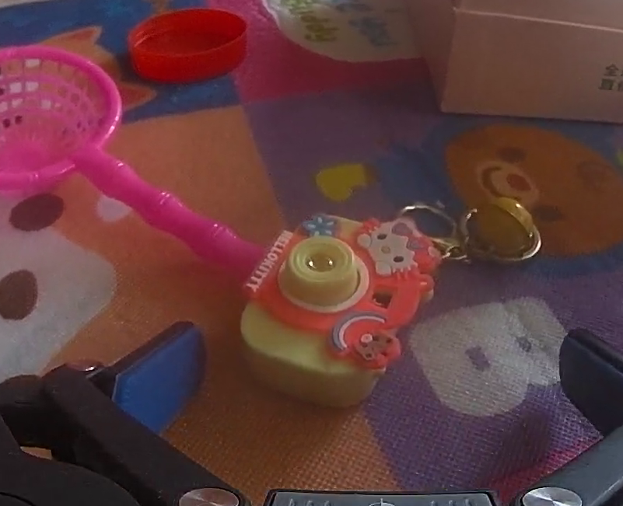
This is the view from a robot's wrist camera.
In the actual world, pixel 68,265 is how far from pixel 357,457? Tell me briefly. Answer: Straight-line distance, pixel 68,265 to pixel 357,457: 11.5 cm.
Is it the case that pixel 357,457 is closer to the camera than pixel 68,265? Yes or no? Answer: Yes
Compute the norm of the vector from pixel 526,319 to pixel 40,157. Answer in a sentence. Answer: The distance from pixel 526,319 to pixel 40,157 is 20.3 cm.
